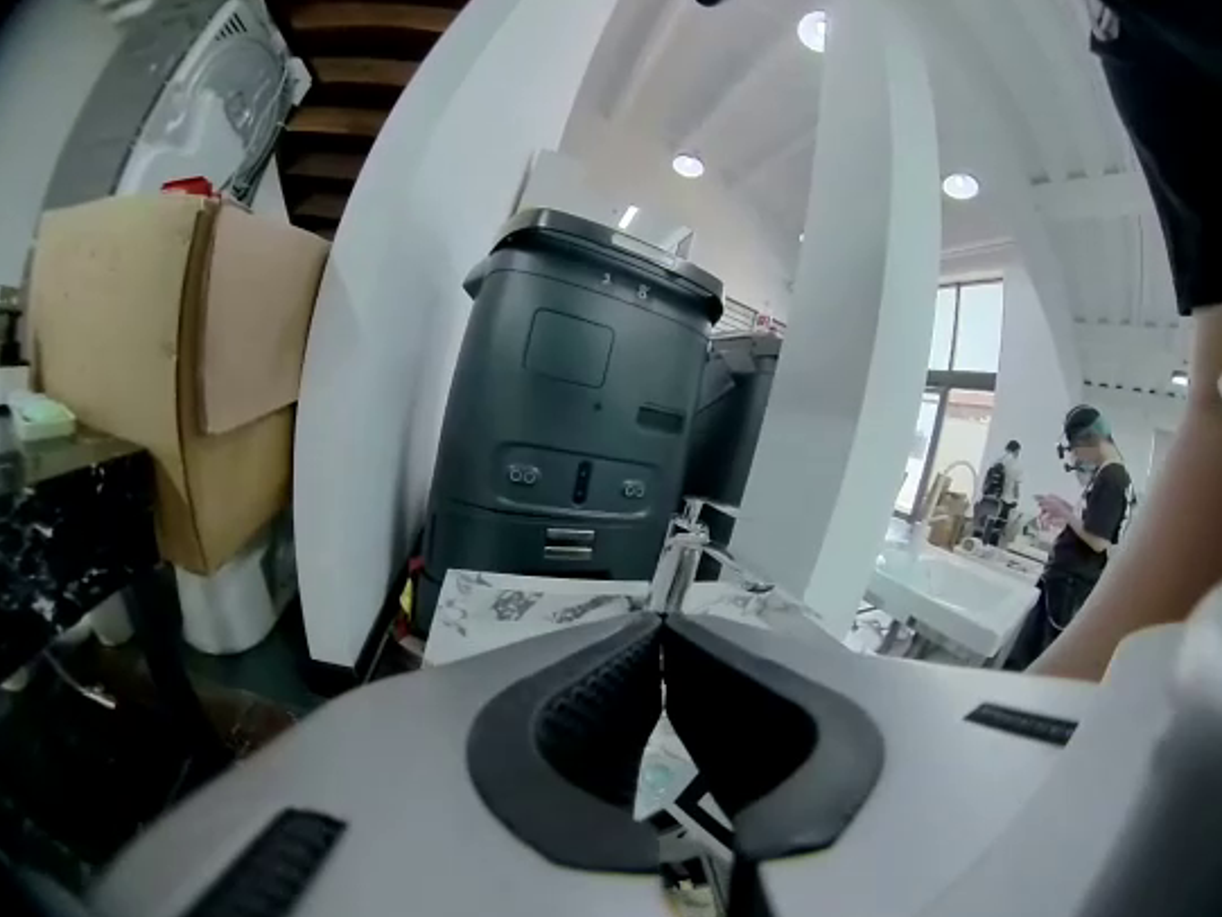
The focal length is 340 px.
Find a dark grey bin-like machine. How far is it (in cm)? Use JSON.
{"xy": [574, 409], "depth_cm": 63.6}
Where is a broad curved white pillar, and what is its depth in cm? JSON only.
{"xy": [852, 342], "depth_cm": 54.3}
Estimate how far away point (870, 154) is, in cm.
50.9
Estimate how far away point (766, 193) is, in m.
4.433
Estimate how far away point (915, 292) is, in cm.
53.1
